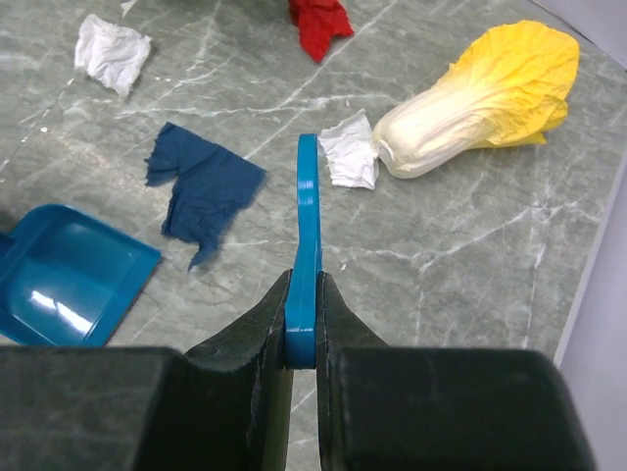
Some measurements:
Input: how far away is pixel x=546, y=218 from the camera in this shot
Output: 45.8 centimeters
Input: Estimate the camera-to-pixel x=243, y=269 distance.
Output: 38.7 centimeters
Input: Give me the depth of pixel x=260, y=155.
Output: 41.1 centimeters
